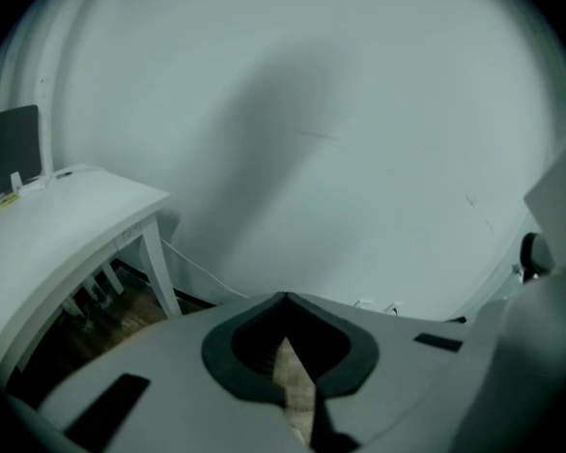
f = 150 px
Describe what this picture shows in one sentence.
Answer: A wide-angle view of a room with a pale wall with a soft shadow on it, a white table on the left, and a light grey surface with a dark-rimmed opening in the foreground.
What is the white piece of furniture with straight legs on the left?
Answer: It is a table.
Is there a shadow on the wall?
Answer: Yes, a soft dark shadow falls across the wall.
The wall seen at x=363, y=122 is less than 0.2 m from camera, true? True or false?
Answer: False.
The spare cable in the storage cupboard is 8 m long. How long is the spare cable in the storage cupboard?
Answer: The spare cable is 8 m long.
